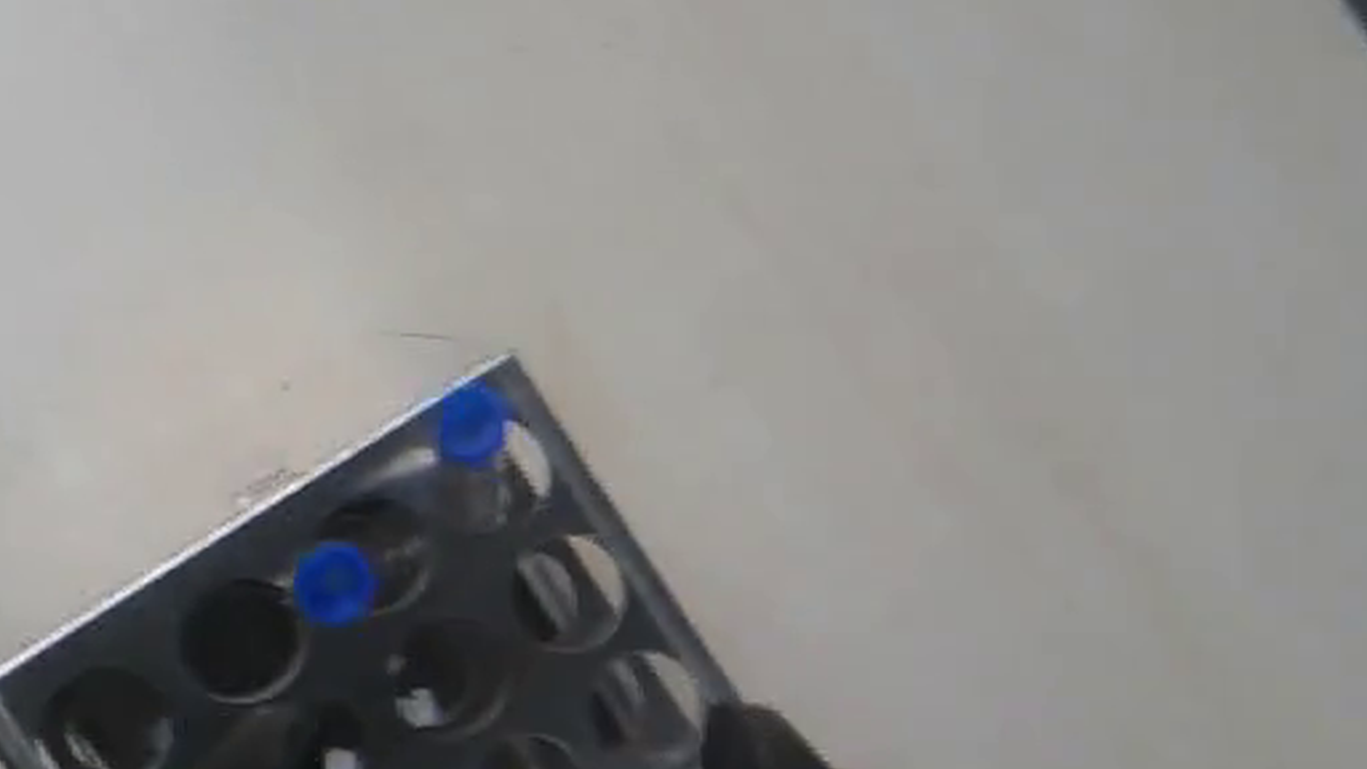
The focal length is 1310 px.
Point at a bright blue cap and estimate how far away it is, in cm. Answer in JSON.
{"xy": [335, 583], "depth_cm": 19.4}
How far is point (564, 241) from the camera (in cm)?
33.5
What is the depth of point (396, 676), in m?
0.23
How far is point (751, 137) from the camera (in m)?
0.35
